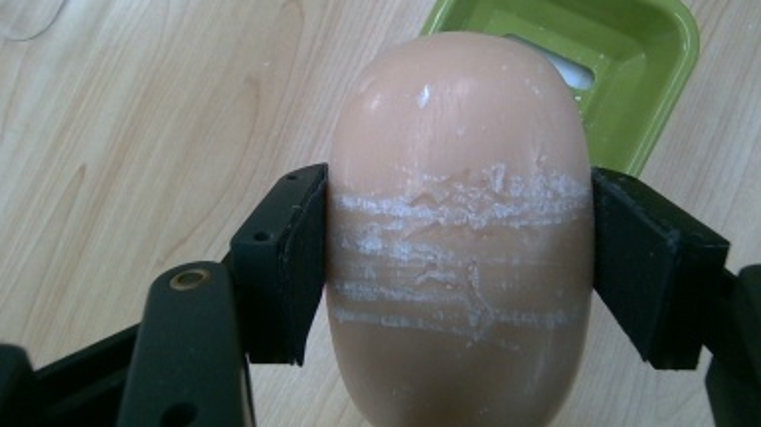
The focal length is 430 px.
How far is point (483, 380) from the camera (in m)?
0.075
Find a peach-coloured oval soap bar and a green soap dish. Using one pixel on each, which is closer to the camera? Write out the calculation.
Peach-coloured oval soap bar: pixel (461, 222), depth ~ 7.4 cm
Green soap dish: pixel (607, 26), depth ~ 17.5 cm
Depths: 7.4 < 17.5
Closer: peach-coloured oval soap bar
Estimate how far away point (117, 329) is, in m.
0.202
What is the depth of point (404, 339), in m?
0.076
